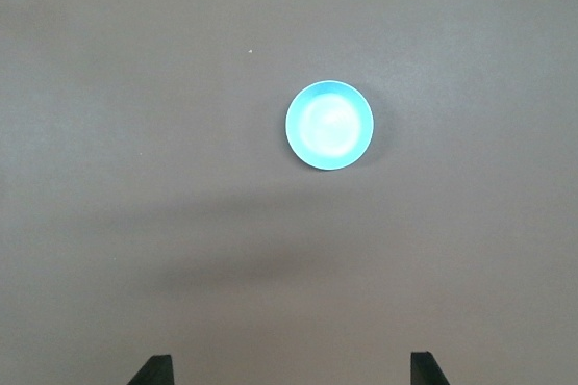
What's the minimum gripper opening that fits around the blue bowl, in mm? Answer in JSON. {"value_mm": 124}
